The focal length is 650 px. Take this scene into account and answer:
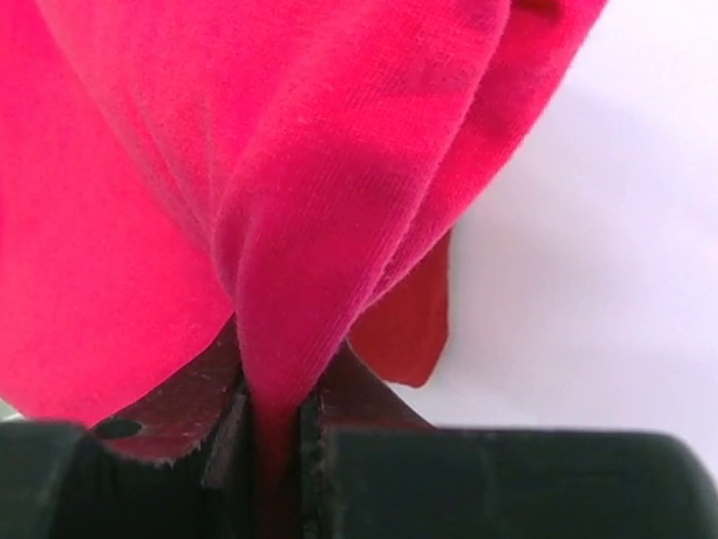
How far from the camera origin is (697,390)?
35.8cm

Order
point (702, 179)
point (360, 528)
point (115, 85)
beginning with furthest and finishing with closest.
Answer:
point (702, 179)
point (115, 85)
point (360, 528)

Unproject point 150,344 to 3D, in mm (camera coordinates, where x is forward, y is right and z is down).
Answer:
(175, -57, 20)

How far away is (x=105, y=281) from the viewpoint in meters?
0.181

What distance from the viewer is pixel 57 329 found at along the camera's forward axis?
19.0 cm

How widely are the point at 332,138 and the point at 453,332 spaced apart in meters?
0.415

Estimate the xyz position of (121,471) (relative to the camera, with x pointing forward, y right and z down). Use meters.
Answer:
(0.040, -0.015, 0.012)

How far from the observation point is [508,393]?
1.479 feet

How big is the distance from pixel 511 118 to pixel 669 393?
30.2 centimetres

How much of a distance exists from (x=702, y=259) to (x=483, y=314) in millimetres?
154

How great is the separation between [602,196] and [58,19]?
1.162 feet

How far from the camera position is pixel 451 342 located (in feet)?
1.630

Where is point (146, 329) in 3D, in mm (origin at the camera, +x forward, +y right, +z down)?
(175, -58, 16)

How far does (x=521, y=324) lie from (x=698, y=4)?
0.737ft

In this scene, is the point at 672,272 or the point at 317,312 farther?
the point at 672,272

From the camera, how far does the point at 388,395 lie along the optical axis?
3.50 inches

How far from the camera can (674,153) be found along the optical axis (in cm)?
38.8

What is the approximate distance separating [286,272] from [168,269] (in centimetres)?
8.2

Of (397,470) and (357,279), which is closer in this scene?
(397,470)

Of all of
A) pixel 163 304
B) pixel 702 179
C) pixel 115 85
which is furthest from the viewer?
pixel 702 179

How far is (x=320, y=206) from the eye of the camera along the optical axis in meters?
0.096

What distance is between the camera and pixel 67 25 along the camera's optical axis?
0.479ft

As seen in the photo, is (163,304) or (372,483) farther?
(163,304)
